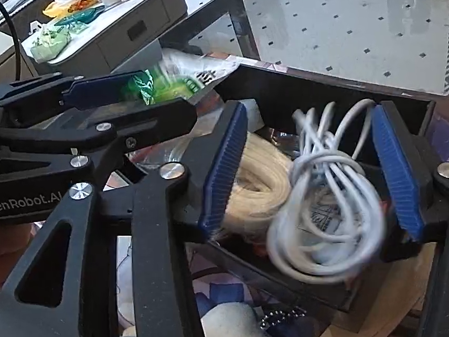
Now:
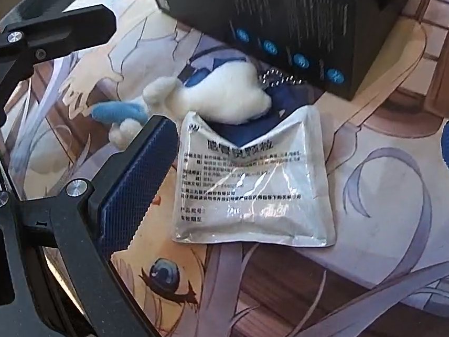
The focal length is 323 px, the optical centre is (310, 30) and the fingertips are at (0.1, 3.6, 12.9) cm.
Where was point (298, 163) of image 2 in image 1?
out of view
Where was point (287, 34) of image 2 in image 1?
[279, 298]
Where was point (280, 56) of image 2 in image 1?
[277, 299]
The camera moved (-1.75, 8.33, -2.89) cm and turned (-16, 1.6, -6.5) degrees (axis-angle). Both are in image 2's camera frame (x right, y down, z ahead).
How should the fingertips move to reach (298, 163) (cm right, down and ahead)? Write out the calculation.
Same point in image 1: out of view, so can't triangulate
Depth by eye ≈ 14.1 cm
Right of the camera ≈ -0.6 cm
Down from the camera ≈ 6.2 cm
Offset = (right, down, depth) − fingertips = (-0.6, 6.2, 14.1) − (0.1, 3.6, 12.9) = (-0.7, 2.6, 1.2) cm
Between the fingers? no
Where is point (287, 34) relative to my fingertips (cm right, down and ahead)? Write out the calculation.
Same point in image 1: (279, 298)
Lens distortion: too large to triangulate
Depth by eye ≈ 16.8 cm
Right of the camera = (x − centre x) × depth / focal length = (287 − 310) × 16.8 / 323 = -1.2 cm
Down from the camera = (y − centre y) × depth / focal length = (34 − 30) × 16.8 / 323 = 0.2 cm
Offset = (right, down, depth) − fingertips = (-1.2, 0.2, 16.8) − (0.1, 3.6, 12.9) = (-1.3, -3.4, 3.9) cm
Between the fingers? no
